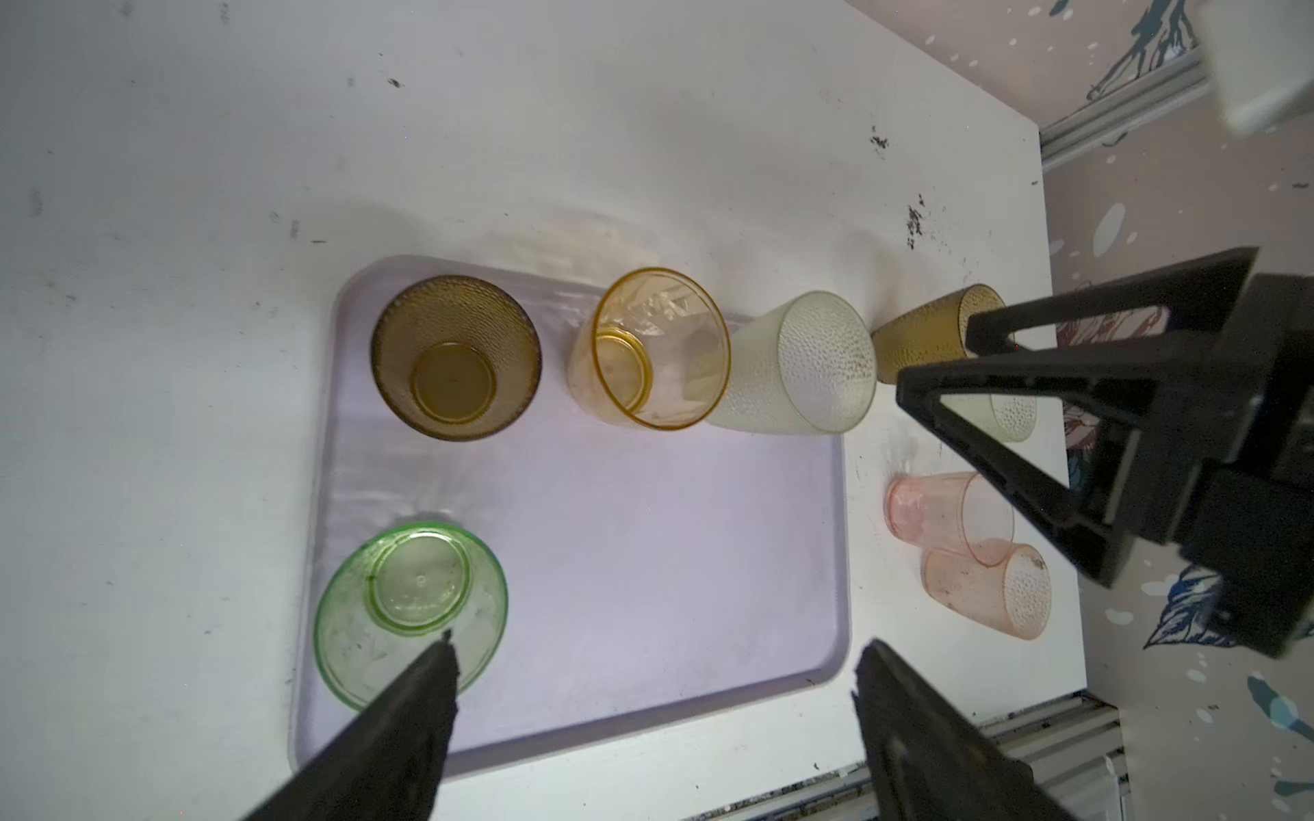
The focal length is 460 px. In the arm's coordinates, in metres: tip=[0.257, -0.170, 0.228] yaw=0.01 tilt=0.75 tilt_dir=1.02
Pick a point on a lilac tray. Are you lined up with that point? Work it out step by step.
Lilac tray: pixel (668, 542)
Going straight down, the gripper lands at: (492, 541)
Offset right in the image ≈ 0.122 m
Offset up in the image ≈ -0.008 m
Image right, in the arm's axes = (cos(yaw), sin(yaw)) = (cos(0.01), sin(0.01)) = (1.000, 0.010)
Image up, in the arm's axes = (-sin(yaw), cos(yaw)) = (-0.010, 1.000)
Move = offset right × image right + offset up × image up = 0.122 × (1.000, 0.010) + (-0.008) × (-0.010, 1.000) = (0.122, -0.007) m
Target = tip + move = (0.257, -0.170) + (0.122, -0.007) = (0.379, -0.177) m
Distance to move = √(0.122² + (-0.007)²) = 0.122 m
Lined up (within 0.02 m)? 0.122 ≥ 0.02, so no
